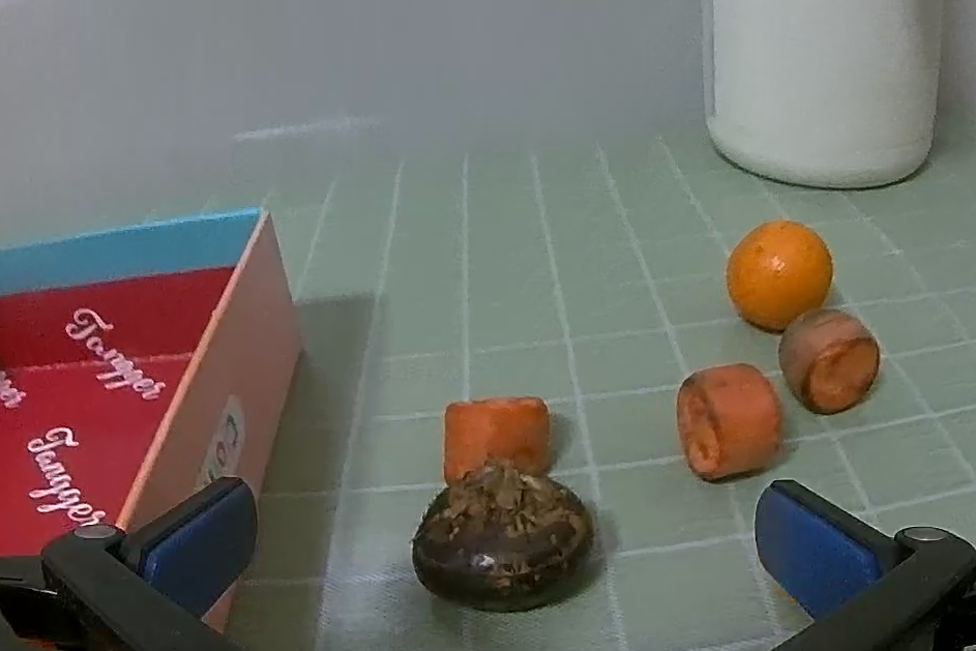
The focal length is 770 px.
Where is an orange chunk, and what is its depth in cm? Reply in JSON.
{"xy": [496, 437], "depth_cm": 20.9}
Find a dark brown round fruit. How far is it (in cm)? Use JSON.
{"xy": [504, 545], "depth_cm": 16.9}
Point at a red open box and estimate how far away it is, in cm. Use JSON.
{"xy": [23, 404], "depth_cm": 26.5}
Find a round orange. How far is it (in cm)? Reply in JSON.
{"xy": [778, 274], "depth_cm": 25.0}
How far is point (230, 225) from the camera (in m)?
0.26
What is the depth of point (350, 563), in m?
0.20
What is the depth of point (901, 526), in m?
0.18
